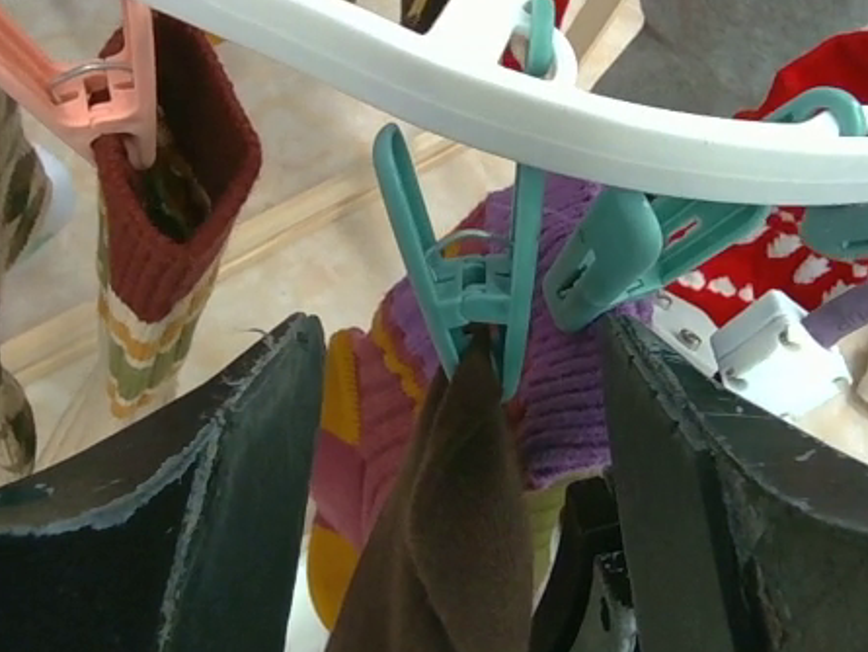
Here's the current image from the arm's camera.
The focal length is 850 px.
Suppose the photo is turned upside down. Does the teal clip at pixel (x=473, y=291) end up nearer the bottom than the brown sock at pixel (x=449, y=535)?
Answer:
yes
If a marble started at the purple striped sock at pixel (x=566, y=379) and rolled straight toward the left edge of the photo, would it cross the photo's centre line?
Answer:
yes
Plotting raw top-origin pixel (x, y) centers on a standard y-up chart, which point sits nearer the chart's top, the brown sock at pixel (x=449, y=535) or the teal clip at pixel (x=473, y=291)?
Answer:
the brown sock
